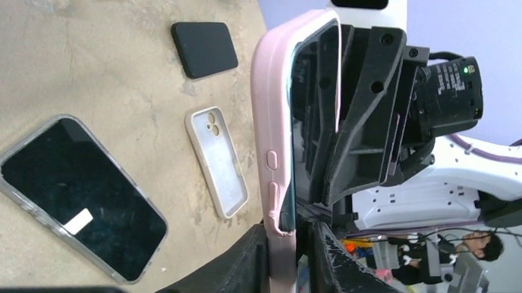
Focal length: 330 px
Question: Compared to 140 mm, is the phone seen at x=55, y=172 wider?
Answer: no

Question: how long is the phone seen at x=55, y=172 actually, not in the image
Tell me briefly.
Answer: About 147 mm, I think.

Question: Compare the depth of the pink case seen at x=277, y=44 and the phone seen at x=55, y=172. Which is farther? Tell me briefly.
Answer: Probably the phone.

